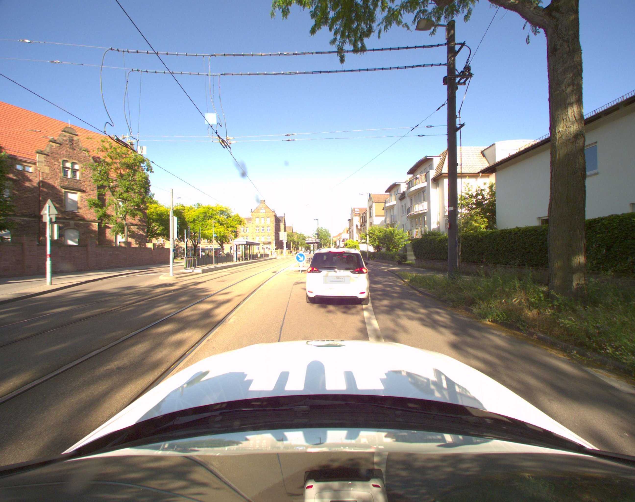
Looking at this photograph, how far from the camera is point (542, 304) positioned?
4.57 meters

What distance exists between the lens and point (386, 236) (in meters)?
29.1

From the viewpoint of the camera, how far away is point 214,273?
17.7 meters

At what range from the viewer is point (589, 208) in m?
11.3

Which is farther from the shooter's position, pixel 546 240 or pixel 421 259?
pixel 421 259

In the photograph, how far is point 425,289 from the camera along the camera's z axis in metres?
8.90

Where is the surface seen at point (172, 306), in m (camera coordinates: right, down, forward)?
(-4.35, 1.63, 6.92)

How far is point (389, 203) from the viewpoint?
36.5 metres

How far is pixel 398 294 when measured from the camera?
8482mm

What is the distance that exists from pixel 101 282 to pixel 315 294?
14.2 m

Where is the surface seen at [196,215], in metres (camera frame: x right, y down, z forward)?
(-27.49, -7.32, 52.13)

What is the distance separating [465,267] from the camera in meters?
12.8

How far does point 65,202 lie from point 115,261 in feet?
51.9

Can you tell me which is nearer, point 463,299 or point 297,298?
point 463,299

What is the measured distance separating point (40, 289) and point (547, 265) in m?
17.6

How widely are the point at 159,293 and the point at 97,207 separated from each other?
31113mm

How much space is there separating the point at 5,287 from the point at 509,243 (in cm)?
2212

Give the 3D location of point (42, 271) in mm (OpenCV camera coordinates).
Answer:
(-19179, 1505, 16287)

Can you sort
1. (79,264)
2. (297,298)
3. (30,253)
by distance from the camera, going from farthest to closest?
(79,264), (30,253), (297,298)

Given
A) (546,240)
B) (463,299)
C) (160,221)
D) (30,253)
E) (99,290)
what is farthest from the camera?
(160,221)

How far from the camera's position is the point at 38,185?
28.6 meters

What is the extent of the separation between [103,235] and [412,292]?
4273 centimetres

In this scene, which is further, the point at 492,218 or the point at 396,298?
the point at 492,218
